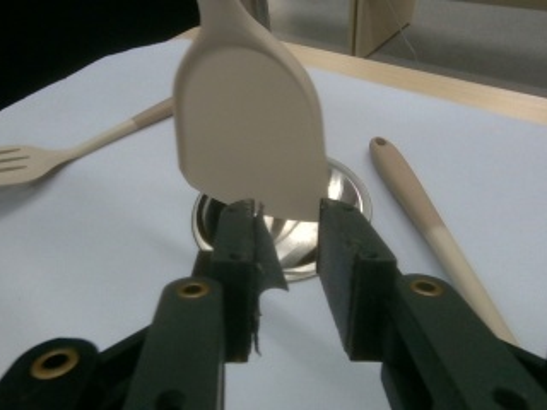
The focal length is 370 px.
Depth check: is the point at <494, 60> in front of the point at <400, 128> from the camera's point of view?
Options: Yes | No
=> No
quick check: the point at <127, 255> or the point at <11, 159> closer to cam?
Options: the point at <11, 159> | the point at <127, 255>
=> the point at <127, 255>
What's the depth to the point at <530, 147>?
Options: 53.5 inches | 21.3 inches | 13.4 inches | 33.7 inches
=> 13.4 inches
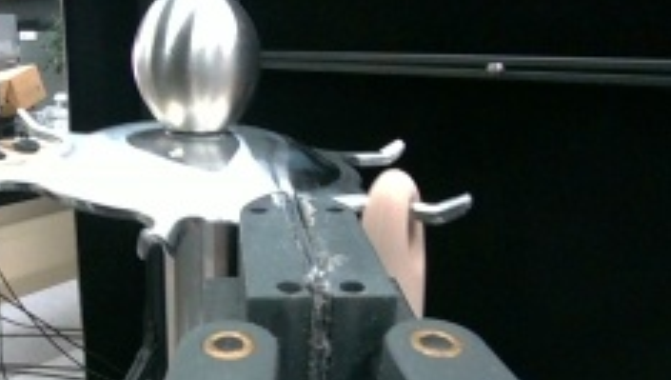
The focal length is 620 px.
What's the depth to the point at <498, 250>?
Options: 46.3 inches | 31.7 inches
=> 46.3 inches
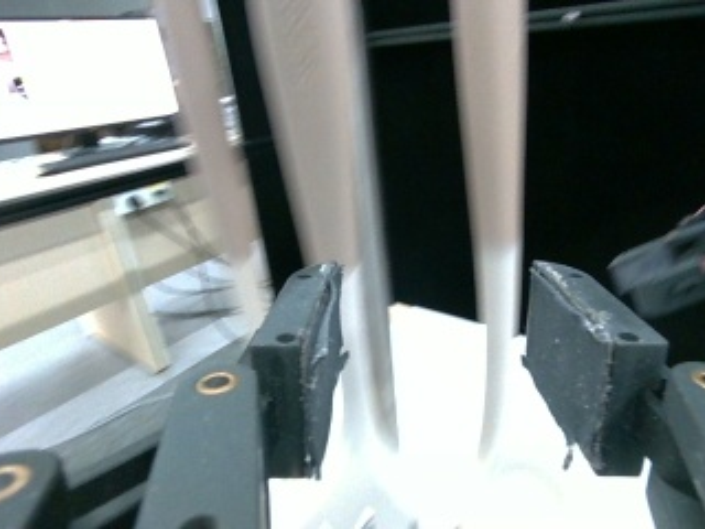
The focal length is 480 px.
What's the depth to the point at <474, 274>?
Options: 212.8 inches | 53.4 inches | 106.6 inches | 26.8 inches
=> 53.4 inches
